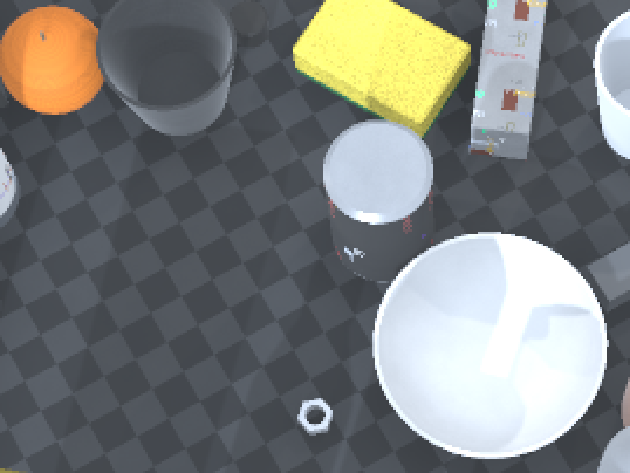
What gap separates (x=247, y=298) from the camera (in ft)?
4.330

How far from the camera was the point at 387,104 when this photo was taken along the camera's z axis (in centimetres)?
132.2

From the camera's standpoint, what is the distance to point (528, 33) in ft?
4.325

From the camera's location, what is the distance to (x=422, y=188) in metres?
1.208

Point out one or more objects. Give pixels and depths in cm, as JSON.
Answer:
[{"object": "block", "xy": [619, 277], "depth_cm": 128.4}, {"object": "can", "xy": [380, 197], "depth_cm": 120.7}]

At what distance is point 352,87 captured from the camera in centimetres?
133.1
